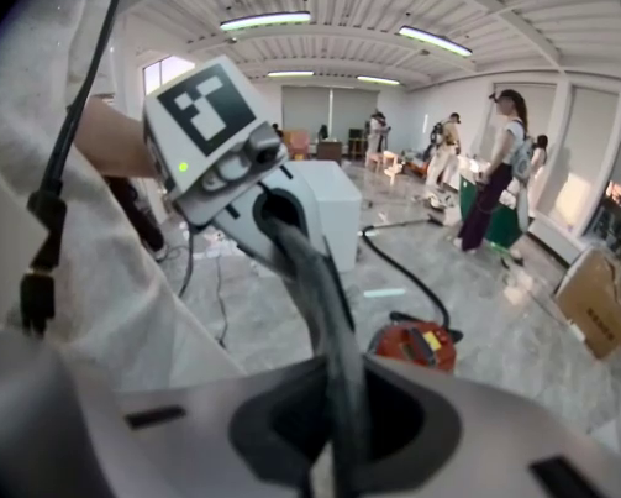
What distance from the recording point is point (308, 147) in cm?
581.2

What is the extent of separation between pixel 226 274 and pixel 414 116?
6.42 metres

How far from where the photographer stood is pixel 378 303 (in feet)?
3.62

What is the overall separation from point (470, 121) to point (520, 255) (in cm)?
335.3

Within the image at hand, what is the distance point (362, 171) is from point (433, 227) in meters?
2.83

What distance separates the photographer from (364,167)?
4555mm

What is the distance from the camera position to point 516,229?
49.77 inches

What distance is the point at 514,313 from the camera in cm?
81.9

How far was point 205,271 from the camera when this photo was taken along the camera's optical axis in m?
1.52

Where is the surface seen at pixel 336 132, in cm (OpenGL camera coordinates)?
(75.5, 401.7, -589.7)

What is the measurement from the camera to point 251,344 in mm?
964

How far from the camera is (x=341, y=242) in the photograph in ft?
4.21

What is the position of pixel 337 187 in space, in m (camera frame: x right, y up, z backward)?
(0.185, 0.446, -1.302)

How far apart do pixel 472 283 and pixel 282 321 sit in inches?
58.07

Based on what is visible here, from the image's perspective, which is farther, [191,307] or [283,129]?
[283,129]

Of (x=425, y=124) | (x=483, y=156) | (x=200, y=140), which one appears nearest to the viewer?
(x=200, y=140)

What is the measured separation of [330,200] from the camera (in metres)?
1.10

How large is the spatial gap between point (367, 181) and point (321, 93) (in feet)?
13.51

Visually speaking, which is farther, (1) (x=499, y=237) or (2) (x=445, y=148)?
(2) (x=445, y=148)

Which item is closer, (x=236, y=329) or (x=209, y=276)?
(x=236, y=329)

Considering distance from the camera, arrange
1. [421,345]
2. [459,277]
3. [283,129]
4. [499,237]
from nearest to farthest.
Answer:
[421,345], [459,277], [499,237], [283,129]

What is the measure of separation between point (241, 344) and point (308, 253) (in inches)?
41.20

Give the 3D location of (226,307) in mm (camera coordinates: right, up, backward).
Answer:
(-571, -376, -1197)
